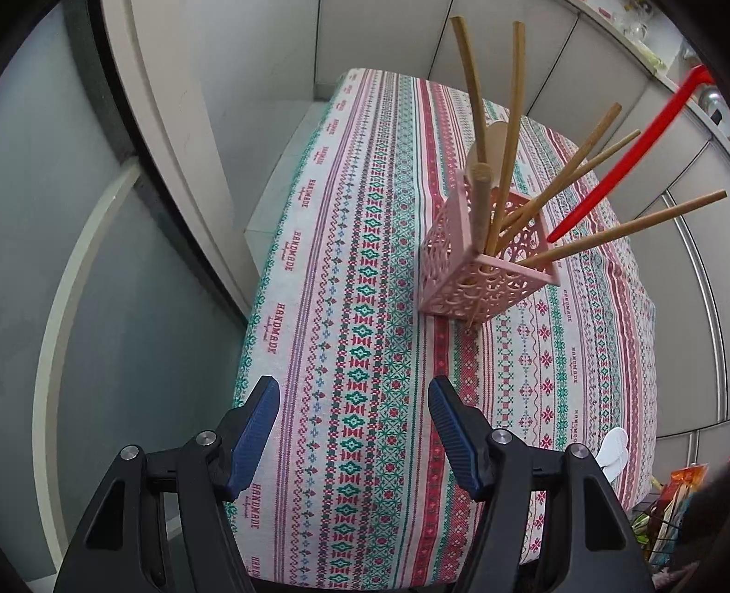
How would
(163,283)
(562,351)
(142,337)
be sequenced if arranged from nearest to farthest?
1. (142,337)
2. (163,283)
3. (562,351)

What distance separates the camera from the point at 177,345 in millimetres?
237

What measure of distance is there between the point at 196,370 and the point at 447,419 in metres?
0.305

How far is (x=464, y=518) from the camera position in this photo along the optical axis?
17.3 cm

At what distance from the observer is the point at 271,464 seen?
0.566 feet

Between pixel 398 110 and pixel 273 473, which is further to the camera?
pixel 398 110

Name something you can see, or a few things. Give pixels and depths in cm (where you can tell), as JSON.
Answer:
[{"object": "glass door", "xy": [87, 274]}, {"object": "pink lattice holder", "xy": [483, 260], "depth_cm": 15.3}, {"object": "patterned tablecloth", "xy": [355, 320], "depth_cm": 23.1}, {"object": "red handle", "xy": [620, 170]}]

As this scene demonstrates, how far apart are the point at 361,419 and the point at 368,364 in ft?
0.141

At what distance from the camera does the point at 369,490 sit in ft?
0.579

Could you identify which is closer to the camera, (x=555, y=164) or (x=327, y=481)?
(x=327, y=481)

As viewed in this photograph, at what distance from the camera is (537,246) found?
0.591 feet

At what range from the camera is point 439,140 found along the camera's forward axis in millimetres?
369

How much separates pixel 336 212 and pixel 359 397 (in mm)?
173

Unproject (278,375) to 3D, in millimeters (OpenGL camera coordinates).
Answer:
(-65, -59, -201)

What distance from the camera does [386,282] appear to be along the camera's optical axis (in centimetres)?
24.9

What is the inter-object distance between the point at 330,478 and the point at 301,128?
98.2cm

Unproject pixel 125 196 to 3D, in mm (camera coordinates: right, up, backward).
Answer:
(-139, 61, -114)

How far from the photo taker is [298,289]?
0.233m
